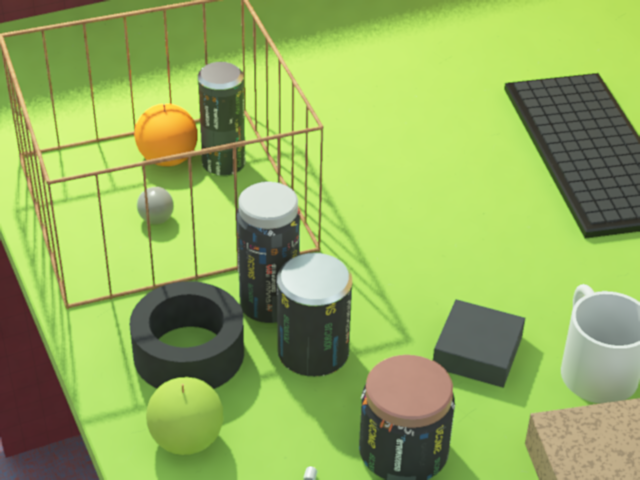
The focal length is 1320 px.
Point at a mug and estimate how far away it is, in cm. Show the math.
Location: (598, 361)
Edge pixels: (595, 402), (614, 292)
Size in pixels = sqrt((614 - 595)**2 + (402 - 292)**2) = 112 px
Real size ~ 11.2 cm
Distance = focal length * real size / size in pixels = 1320 * 11.2 / 112 = 132.0 cm
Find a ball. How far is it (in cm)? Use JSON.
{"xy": [157, 205], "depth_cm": 148.4}
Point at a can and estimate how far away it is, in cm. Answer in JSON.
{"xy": [221, 116], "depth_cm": 151.7}
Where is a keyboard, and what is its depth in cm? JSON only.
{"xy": [584, 149], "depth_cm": 160.8}
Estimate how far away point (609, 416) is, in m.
1.247
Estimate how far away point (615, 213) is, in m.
1.516
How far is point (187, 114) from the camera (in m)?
1.571
